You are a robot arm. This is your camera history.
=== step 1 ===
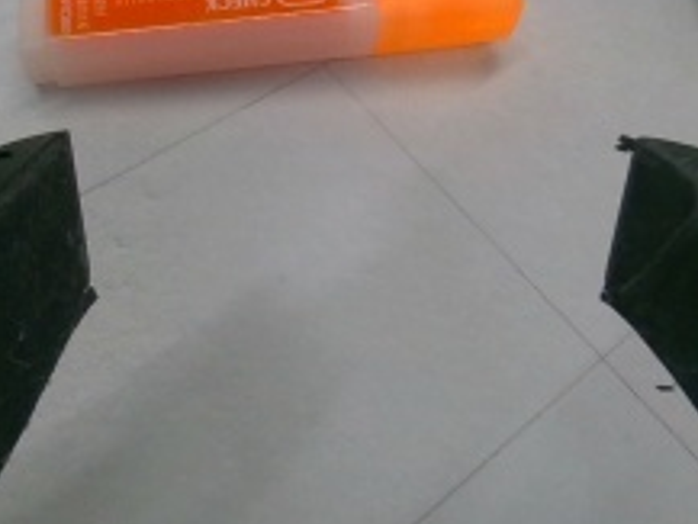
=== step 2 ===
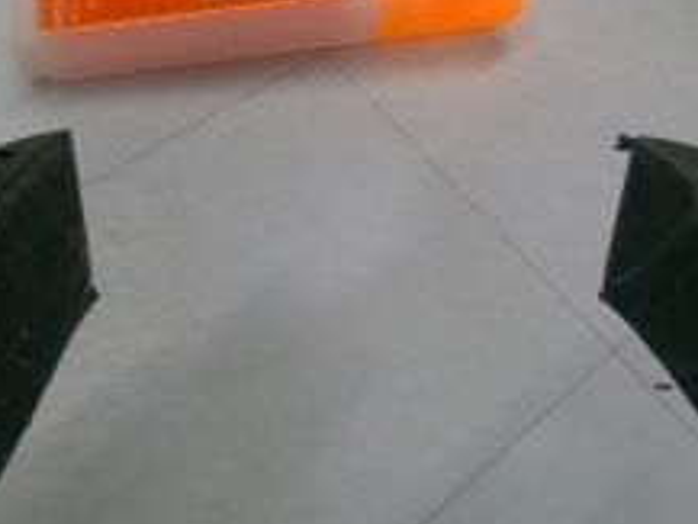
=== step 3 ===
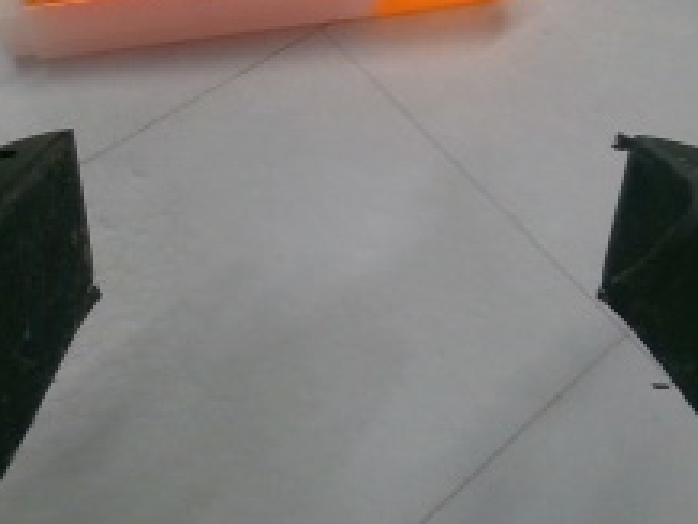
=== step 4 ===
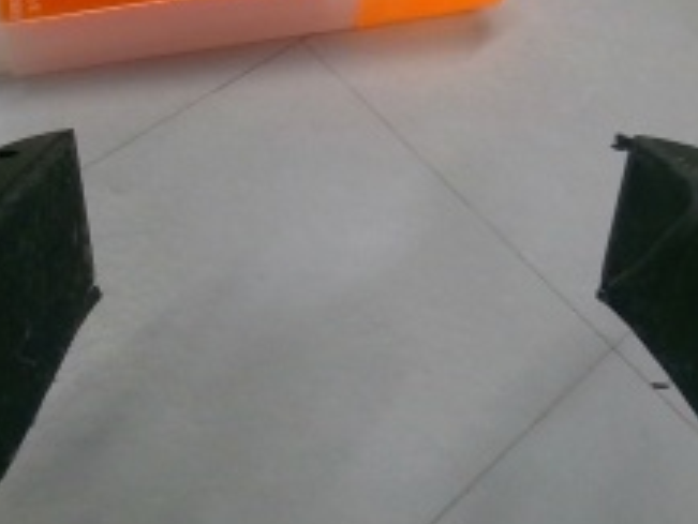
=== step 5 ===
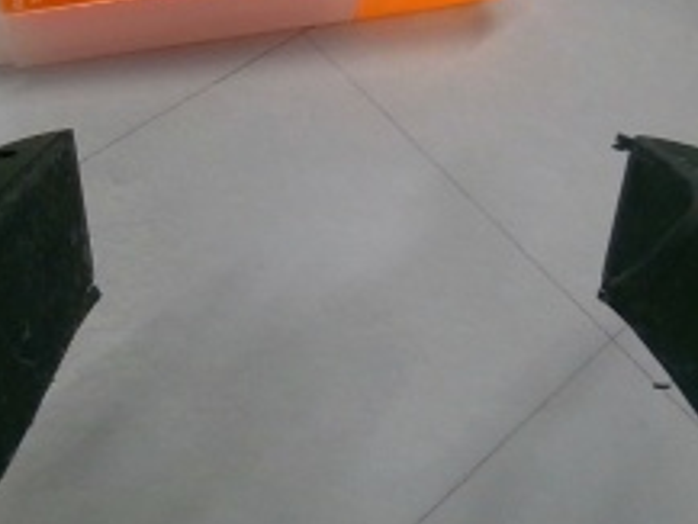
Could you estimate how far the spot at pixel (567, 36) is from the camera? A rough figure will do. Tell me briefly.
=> Around 0.17 meters.
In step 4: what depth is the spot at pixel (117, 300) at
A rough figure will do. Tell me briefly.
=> Somewhere near 0.13 meters.
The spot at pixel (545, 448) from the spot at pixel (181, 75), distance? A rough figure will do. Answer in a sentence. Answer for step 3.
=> It's about 0.10 meters.
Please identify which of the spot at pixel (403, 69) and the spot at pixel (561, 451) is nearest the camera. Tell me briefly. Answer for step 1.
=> Closer: the spot at pixel (561, 451)
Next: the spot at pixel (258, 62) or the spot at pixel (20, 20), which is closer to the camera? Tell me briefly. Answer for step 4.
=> The spot at pixel (20, 20), I think.
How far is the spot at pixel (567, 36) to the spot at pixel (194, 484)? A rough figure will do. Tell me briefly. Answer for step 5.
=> 0.13 meters or so.
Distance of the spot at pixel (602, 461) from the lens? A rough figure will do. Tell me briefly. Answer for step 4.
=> About 0.13 meters from the camera.
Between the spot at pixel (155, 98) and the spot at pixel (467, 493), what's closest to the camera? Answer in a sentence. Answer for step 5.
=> The nearer one is the spot at pixel (467, 493).
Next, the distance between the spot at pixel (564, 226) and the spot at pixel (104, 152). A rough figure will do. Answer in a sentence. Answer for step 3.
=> It comes to 0.10 meters.
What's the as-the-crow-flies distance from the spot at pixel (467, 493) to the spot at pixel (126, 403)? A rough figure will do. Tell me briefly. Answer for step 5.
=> 0.06 meters
